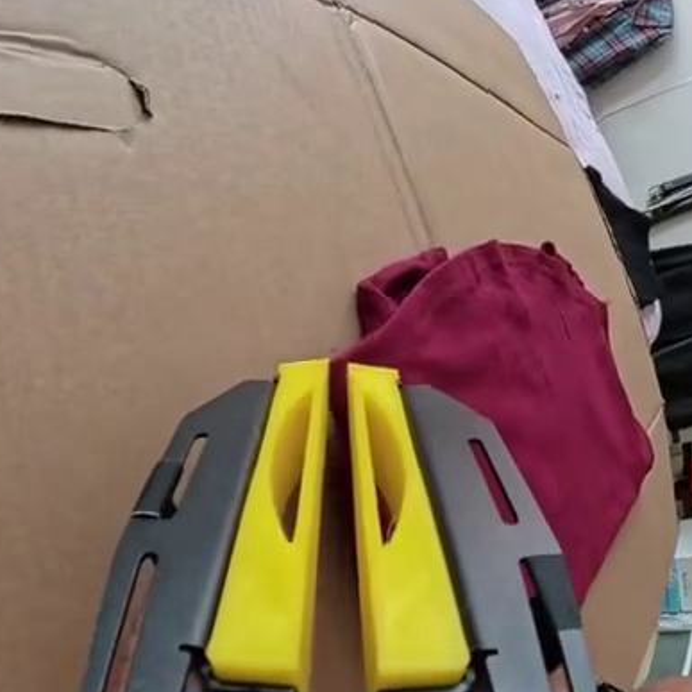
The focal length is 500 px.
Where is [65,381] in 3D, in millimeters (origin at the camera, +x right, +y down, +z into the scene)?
(-140, 17, 227)

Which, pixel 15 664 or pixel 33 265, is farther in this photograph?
pixel 33 265

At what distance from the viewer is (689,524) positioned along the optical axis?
10.668ft

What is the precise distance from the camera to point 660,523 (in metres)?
1.013

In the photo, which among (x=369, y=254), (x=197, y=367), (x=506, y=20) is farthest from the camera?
(x=506, y=20)

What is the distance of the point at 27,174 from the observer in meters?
0.237

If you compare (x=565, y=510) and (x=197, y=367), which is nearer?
(x=197, y=367)

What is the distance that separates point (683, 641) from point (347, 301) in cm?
399.7

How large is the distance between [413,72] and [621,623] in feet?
3.098

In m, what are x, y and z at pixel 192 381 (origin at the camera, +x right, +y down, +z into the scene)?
(-0.089, 0.020, 0.283)

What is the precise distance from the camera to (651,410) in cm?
113.6

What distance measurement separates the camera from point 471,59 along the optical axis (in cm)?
91.2

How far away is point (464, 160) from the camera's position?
0.689 meters

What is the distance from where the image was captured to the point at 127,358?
257 millimetres

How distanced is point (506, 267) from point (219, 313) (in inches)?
16.98

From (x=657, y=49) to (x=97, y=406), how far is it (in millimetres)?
4275

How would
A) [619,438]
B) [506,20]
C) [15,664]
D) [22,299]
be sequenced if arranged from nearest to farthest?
1. [15,664]
2. [22,299]
3. [619,438]
4. [506,20]

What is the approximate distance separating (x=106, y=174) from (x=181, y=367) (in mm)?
127

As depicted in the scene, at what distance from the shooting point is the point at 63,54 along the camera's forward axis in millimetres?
269

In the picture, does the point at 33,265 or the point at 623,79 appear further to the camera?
the point at 623,79

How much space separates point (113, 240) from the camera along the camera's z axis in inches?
10.58

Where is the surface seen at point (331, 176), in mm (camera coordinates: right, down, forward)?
(-13, -155, 446)

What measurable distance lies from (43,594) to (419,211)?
0.494m
